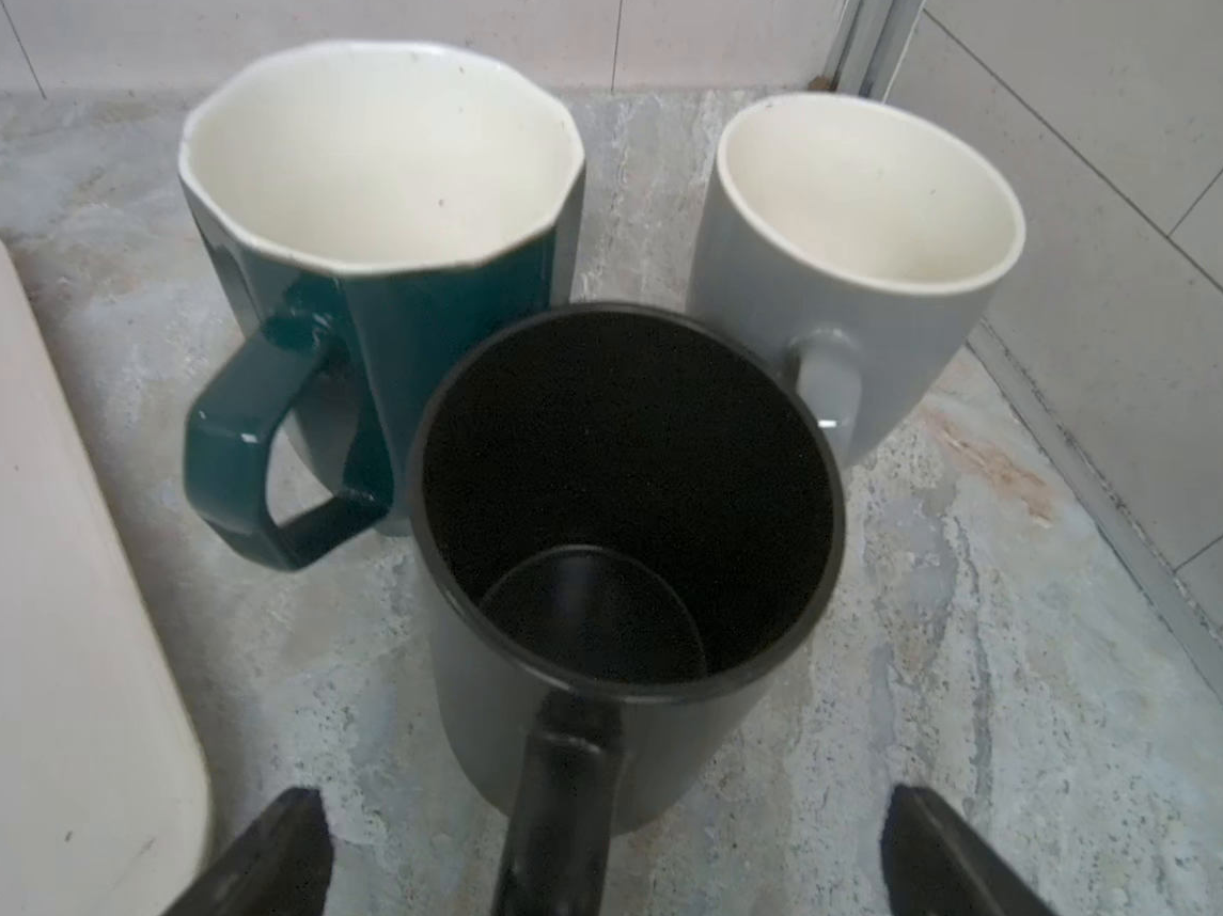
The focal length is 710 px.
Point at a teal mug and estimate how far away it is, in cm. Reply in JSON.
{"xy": [383, 168], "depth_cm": 17.2}
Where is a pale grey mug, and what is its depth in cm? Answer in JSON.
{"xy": [861, 239], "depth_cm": 22.9}
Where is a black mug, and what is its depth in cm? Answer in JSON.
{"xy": [626, 488], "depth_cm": 19.9}
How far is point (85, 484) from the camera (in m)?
0.213
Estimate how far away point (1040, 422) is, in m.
0.349
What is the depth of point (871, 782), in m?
0.197
